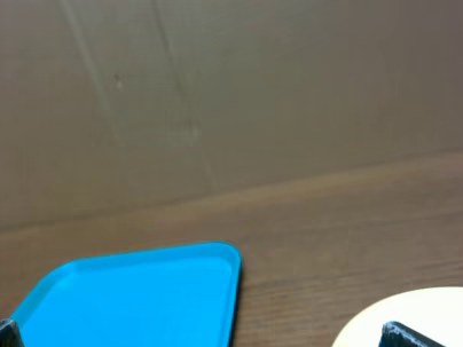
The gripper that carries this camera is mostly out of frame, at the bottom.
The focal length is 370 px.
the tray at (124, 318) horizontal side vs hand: left
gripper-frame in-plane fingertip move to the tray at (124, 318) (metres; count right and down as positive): (-0.088, 0.230)
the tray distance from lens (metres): 0.433
